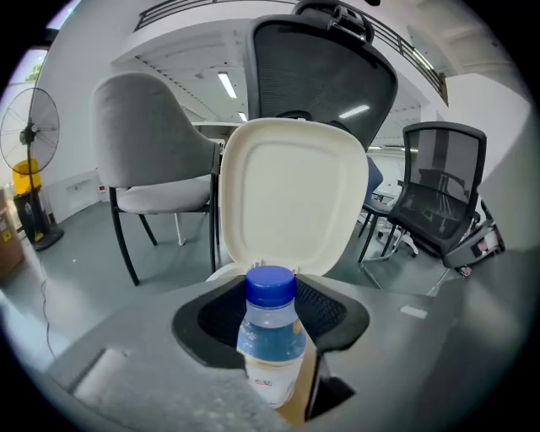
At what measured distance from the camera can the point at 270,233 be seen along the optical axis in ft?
0.644

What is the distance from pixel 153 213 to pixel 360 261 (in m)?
1.241

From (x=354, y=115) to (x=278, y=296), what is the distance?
19.90 inches

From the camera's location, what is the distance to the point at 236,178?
0.169m

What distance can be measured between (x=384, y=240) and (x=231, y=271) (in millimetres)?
1791

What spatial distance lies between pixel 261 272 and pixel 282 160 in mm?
132

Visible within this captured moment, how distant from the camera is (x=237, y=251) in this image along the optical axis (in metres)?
0.209

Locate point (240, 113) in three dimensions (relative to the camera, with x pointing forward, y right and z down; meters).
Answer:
(4.102, -1.090, -3.879)

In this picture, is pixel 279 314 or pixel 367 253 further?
pixel 367 253

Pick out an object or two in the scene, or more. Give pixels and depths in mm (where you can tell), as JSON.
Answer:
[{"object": "raised lid", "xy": [291, 202], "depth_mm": 175}, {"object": "plastic bottle", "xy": [270, 338]}, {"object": "blue cap", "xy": [271, 284], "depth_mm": 83}]

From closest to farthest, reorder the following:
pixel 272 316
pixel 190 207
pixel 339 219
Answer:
pixel 272 316 → pixel 339 219 → pixel 190 207

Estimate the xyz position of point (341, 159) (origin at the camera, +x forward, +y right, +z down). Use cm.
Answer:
(14.1, 9.1, -6.9)

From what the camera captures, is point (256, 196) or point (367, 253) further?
point (367, 253)

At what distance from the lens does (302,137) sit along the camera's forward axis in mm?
137

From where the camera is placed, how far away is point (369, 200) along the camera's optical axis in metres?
0.909

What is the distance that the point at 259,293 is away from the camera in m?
0.082

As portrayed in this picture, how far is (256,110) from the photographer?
284mm

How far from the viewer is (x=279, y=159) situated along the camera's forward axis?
0.156 meters
